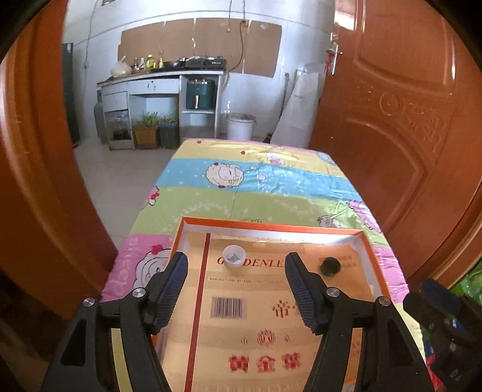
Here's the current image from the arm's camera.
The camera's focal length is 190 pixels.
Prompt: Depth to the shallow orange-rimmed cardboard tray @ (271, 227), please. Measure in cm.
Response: Roughly 26.5 cm from the viewpoint.

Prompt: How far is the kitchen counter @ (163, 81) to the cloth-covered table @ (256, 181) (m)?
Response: Somewhere around 1.412 m.

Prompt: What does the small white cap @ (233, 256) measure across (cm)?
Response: Best guess: 3.1 cm.

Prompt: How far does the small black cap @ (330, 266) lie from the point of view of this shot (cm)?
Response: Maybe 23.6 cm.

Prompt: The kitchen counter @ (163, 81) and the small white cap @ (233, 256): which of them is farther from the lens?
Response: The kitchen counter is the more distant one.

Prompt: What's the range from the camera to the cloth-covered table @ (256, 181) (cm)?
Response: Approximately 40.1 cm.

